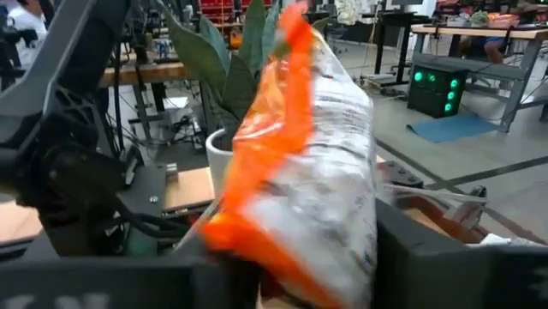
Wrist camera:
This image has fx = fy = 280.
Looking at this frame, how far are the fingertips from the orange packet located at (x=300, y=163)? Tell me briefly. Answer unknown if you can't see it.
43 mm in a straight line.
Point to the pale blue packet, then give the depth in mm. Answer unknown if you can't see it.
unknown
